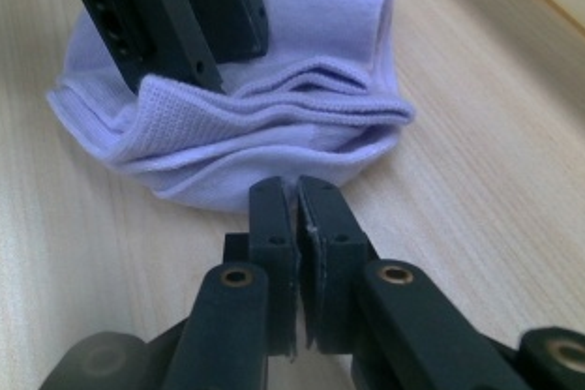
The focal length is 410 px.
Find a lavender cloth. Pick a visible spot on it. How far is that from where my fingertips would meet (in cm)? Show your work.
Where the fingertips would meet: at (286, 210), depth ≈ 11.2 cm
Lavender cloth: at (312, 115), depth ≈ 9.7 cm
Forward = object depth - fingertip depth = 9.7 - 11.2 = -1.5 cm
Right of the fingertips ≈ 0.5 cm
Down from the fingertips ≈ -2.4 cm
Straight-line distance = sqrt(forward^2 + right^2 + down^2) = sqrt((-1.5)^2 + 0.5^2 + (-2.4)^2) = 2.9 cm
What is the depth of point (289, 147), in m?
0.092
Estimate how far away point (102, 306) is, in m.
0.109
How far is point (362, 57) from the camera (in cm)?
11.8
